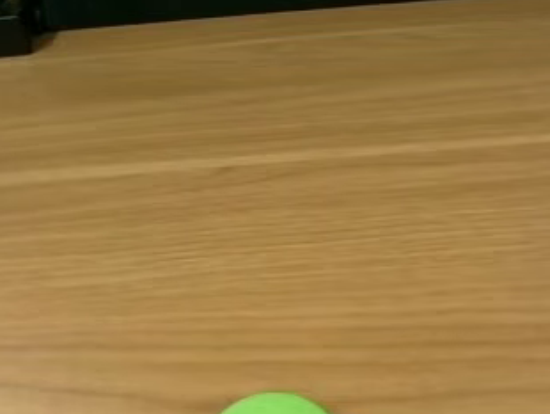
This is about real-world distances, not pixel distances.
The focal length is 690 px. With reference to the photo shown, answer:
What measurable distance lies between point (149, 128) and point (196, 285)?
0.520 feet

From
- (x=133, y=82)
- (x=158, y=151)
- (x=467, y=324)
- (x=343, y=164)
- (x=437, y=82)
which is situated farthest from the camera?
(x=133, y=82)

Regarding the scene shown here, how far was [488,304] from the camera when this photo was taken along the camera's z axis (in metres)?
0.313

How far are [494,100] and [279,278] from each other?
214 mm

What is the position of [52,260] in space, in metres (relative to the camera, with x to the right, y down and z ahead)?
(-0.116, 0.028, 0.358)

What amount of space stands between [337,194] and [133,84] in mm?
207

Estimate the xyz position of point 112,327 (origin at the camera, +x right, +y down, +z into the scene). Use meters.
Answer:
(-0.075, 0.055, 0.317)

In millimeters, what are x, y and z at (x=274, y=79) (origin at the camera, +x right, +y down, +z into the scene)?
(-1, -94, 504)

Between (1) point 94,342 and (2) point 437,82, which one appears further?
(2) point 437,82

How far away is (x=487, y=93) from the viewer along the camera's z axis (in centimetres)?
46.3

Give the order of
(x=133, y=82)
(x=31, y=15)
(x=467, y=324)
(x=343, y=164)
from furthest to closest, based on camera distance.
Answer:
(x=31, y=15), (x=133, y=82), (x=343, y=164), (x=467, y=324)

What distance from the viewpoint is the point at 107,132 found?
459mm

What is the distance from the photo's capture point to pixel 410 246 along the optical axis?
13.68 inches

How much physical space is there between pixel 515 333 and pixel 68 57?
42.0 cm

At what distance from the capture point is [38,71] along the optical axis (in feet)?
1.794

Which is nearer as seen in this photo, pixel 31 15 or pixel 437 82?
pixel 437 82

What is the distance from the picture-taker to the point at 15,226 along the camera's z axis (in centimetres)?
38.3

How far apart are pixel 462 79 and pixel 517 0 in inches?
6.16

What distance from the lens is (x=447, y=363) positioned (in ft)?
0.947

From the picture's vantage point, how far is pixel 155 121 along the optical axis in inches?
18.40

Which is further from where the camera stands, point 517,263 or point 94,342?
point 517,263

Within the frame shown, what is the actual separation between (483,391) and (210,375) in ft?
0.363

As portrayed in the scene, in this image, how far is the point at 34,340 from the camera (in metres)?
0.315
